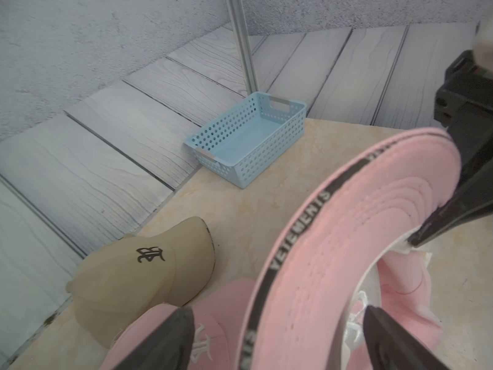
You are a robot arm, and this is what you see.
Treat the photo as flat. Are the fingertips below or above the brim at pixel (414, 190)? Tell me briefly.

In the photo, the fingertips are below the brim at pixel (414, 190).

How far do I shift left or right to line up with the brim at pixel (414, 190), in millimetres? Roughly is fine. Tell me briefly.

About 62 millimetres to the right.

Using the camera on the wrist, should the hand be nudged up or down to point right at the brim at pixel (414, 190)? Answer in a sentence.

Head up to aim at the brim at pixel (414, 190).

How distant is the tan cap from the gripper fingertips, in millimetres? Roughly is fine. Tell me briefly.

My estimate: 319 millimetres.

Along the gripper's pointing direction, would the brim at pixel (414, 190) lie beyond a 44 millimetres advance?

Nope

